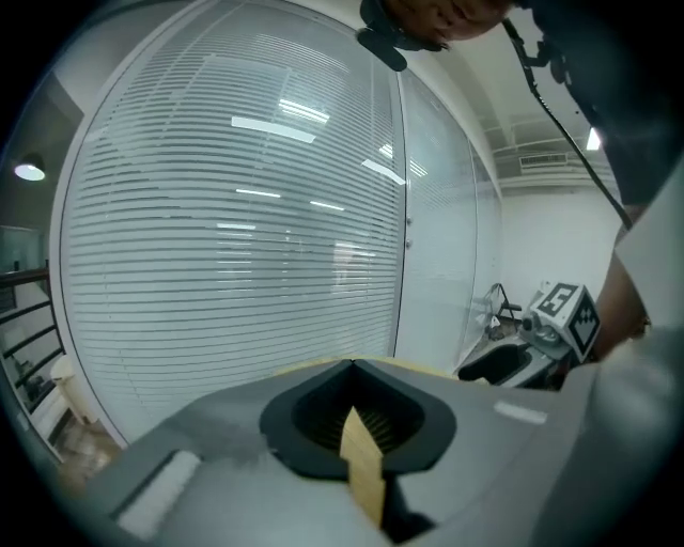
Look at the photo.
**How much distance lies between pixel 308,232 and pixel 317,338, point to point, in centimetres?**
About 32.1 cm.

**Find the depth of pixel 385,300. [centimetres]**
Somewhere near 62.5 cm.

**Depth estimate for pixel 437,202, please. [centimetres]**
That's 78.4 cm.

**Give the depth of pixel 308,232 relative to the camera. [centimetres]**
It's roughly 43.3 cm from the lens.

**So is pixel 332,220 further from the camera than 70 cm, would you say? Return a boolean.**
False

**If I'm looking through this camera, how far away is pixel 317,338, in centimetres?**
The depth is 48.1 cm.

